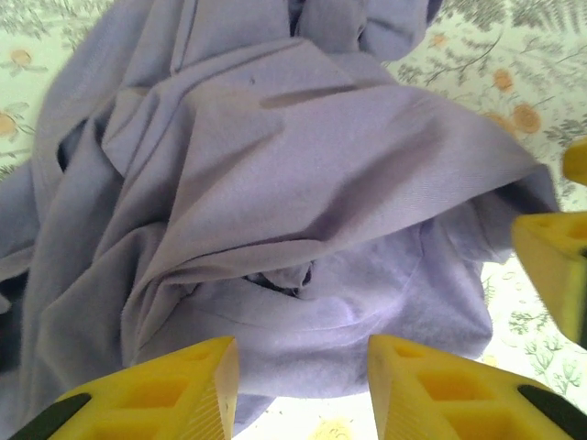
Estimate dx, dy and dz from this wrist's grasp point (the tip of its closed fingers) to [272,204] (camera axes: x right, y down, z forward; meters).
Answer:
(-0.010, -0.040, 0.037)

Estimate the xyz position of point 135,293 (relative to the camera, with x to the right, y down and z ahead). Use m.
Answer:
(-0.061, 0.028, 0.135)

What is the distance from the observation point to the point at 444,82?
28.6 cm

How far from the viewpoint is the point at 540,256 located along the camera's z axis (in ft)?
0.373

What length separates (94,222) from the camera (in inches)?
6.37

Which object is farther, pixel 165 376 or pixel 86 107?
pixel 86 107

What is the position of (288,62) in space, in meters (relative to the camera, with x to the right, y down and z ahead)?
(-0.004, -0.072, 0.163)

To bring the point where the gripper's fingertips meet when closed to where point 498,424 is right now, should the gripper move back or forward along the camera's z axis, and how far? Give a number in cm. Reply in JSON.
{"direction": "back", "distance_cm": 3.5}

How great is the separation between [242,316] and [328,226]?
5.6 cm

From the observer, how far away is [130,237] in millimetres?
152

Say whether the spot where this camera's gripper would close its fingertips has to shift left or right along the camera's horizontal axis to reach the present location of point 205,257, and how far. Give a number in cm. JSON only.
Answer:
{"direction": "left", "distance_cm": 3.3}

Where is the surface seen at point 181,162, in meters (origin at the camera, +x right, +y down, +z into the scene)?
(-0.049, -0.025, 0.152)

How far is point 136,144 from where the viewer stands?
0.155 meters

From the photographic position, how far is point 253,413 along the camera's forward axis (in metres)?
0.160

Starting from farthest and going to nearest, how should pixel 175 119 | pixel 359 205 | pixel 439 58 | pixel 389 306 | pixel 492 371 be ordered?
pixel 439 58, pixel 389 306, pixel 175 119, pixel 359 205, pixel 492 371

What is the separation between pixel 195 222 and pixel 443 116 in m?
0.104

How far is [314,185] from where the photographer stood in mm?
135

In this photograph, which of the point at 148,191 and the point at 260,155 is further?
the point at 148,191

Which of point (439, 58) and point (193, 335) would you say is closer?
point (193, 335)

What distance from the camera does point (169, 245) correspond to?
0.418 ft

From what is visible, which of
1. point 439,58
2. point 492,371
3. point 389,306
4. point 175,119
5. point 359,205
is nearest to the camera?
point 492,371

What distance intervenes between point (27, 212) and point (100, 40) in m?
0.113

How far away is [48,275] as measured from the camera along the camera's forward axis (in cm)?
14.9

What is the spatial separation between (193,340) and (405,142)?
116 mm

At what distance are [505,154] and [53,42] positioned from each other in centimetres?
24.9

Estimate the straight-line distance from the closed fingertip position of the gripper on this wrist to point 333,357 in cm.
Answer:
8.2

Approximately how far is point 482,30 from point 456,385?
1.116 feet
